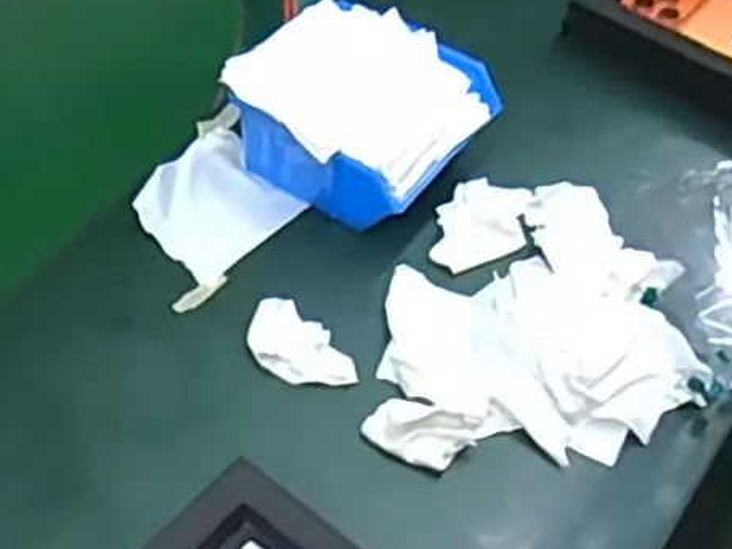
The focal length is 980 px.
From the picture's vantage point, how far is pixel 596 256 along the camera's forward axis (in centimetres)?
61.3

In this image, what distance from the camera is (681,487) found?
53.6cm

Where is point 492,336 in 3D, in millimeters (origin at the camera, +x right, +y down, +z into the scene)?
(69, 35, 554)

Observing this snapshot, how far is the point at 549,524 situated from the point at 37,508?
10.51 inches

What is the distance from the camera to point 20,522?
49.1cm

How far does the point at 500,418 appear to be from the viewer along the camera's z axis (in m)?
0.541

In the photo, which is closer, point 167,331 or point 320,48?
point 167,331

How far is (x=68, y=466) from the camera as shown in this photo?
0.512 m

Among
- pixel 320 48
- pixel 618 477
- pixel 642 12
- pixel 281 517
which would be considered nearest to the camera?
pixel 281 517

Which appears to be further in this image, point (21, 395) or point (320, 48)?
point (320, 48)

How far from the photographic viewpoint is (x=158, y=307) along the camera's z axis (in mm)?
584

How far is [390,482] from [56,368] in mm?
199

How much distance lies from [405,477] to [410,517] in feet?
0.077

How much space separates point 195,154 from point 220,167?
20 millimetres

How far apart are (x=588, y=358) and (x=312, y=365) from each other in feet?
0.508

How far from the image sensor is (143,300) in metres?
0.587

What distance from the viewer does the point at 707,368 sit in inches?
21.81

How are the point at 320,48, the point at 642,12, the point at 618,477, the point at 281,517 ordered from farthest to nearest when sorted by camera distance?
the point at 642,12 > the point at 320,48 > the point at 618,477 > the point at 281,517

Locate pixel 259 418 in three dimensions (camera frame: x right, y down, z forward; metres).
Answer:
(-0.060, 0.081, 0.544)

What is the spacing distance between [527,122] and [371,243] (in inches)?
6.35

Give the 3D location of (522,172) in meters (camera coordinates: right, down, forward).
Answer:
(0.102, -0.066, 0.672)

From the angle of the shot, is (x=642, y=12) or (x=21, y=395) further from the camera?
(x=642, y=12)

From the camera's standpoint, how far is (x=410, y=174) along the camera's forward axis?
23.52 inches
